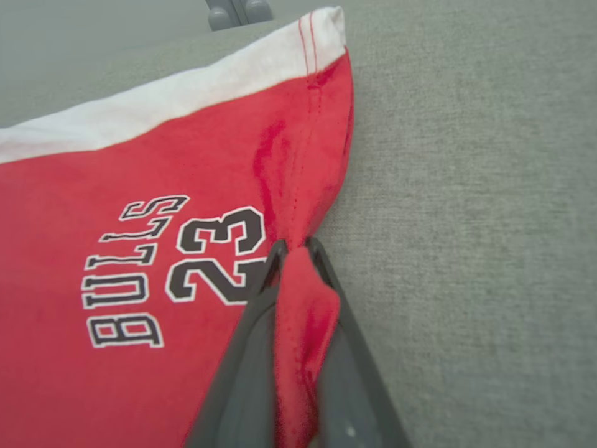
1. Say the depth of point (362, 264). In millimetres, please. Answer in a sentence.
As far as I can tell, point (362, 264) is 104 mm from the camera.
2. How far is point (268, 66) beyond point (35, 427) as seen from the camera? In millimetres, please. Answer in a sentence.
Behind point (35, 427), at a greater camera distance, sits point (268, 66), by 42 mm.
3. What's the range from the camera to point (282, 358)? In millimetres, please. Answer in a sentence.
The distance from the camera to point (282, 358) is 66 mm.
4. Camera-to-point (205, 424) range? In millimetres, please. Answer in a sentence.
From the lens, point (205, 424) is about 52 mm away.
